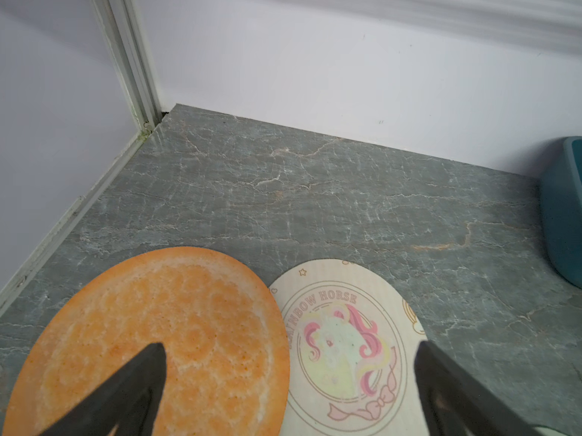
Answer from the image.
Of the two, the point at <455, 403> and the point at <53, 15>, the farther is the point at <53, 15>.
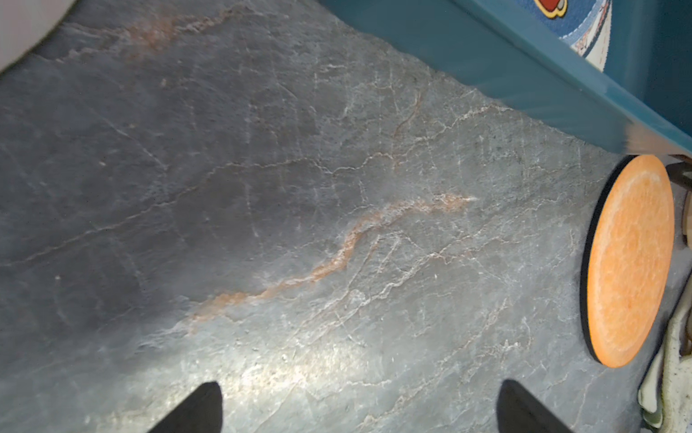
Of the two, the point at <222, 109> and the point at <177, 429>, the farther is the point at <222, 109>.
